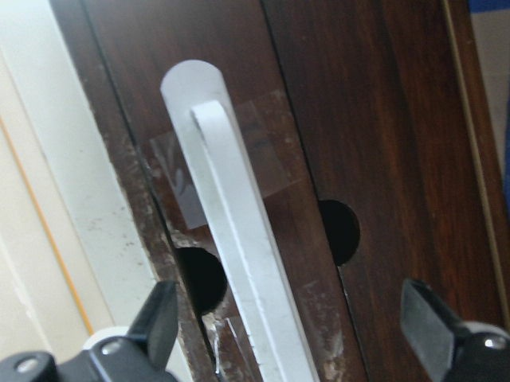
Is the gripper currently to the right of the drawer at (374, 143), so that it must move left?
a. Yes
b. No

b

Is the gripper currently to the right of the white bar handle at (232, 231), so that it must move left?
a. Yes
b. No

a

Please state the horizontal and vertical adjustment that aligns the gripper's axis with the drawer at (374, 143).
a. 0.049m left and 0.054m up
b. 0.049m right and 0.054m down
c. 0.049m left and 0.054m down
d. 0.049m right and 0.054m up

d

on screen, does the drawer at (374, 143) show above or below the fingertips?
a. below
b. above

b

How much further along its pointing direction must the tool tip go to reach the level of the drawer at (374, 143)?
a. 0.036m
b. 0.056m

b

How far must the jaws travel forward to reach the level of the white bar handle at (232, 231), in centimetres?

1.0cm

